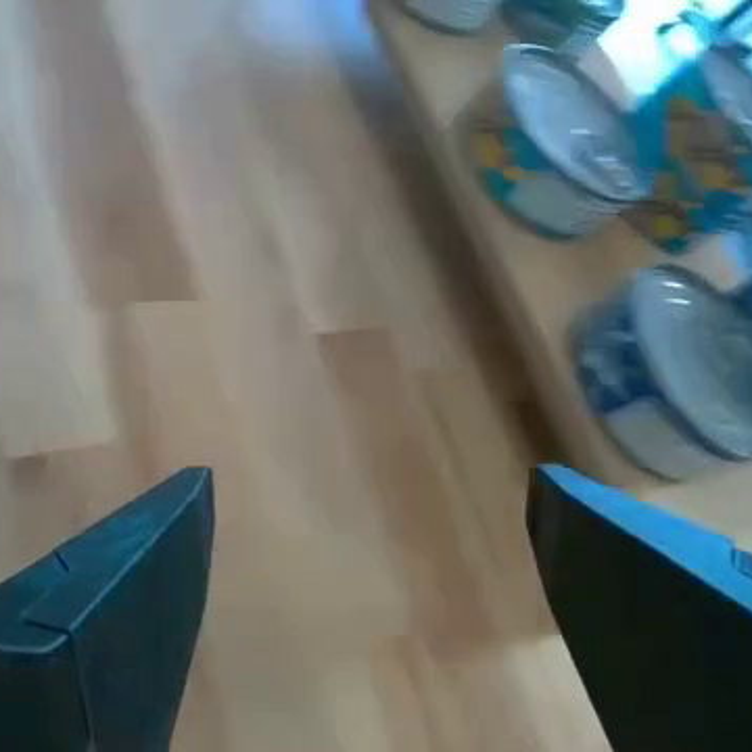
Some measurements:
What is the distance that the fingertips are from the tuna can at (682, 379), in cm? Round it. Write numbers in words.
Nineteen centimetres.
